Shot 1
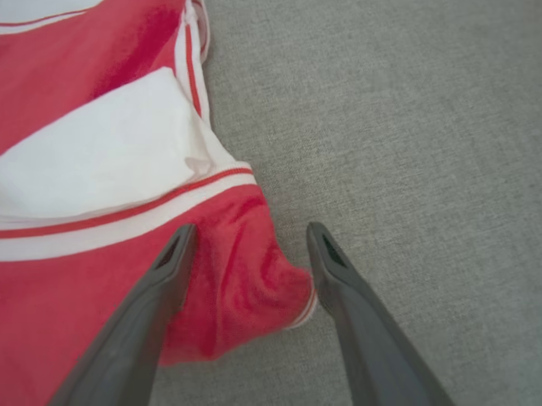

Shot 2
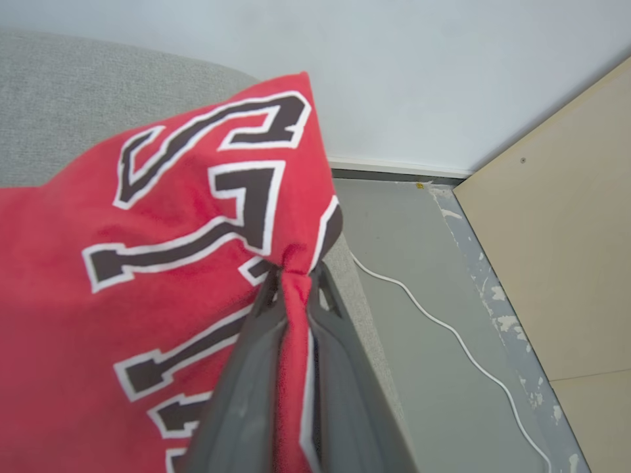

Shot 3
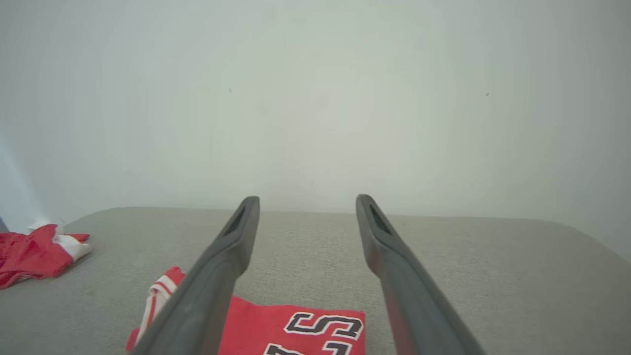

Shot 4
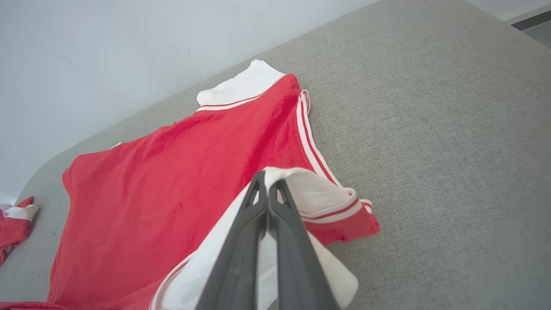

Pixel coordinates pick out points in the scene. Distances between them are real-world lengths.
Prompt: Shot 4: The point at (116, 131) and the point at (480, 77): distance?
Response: Approximately 56.8 centimeters.

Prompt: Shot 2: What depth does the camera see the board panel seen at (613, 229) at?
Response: Approximately 64.8 centimeters.

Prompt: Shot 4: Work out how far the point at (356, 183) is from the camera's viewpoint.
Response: Approximately 20.5 centimeters.

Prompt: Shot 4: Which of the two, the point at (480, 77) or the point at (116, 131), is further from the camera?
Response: The point at (116, 131).

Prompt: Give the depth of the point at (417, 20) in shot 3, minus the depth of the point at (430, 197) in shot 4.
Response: 28.1 centimeters.

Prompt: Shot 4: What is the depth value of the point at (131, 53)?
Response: Approximately 53.1 centimeters.

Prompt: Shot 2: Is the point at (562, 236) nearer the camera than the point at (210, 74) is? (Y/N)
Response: N.

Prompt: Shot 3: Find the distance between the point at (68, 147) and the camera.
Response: Approximately 76.9 centimeters.

